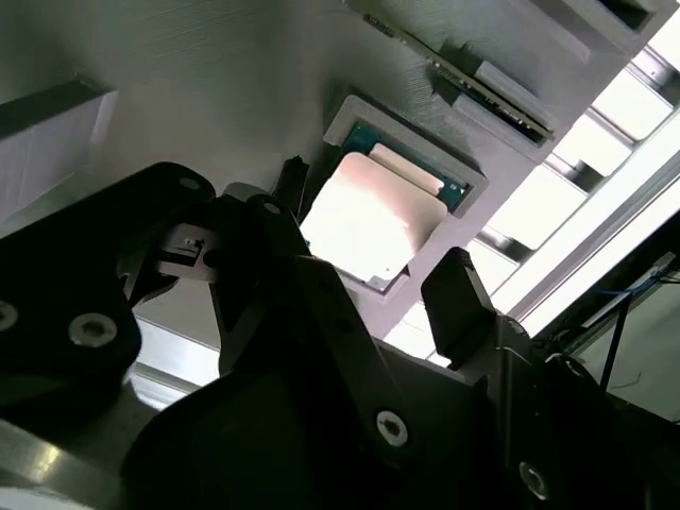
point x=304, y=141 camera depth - 15.1 centimetres.
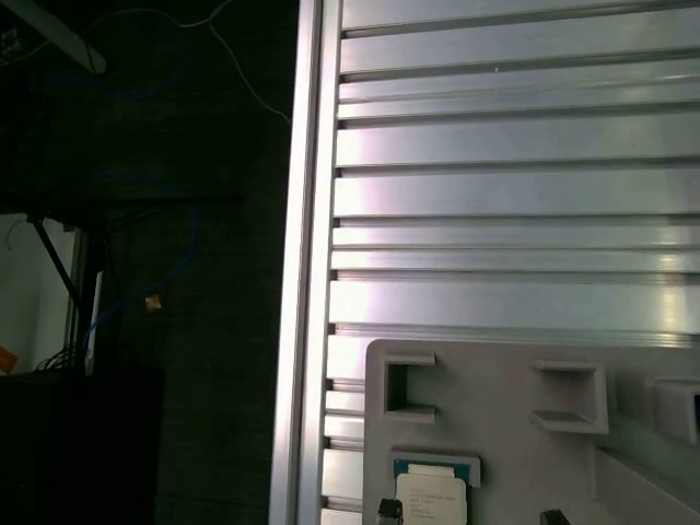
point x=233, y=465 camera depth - 114.4 centimetres.
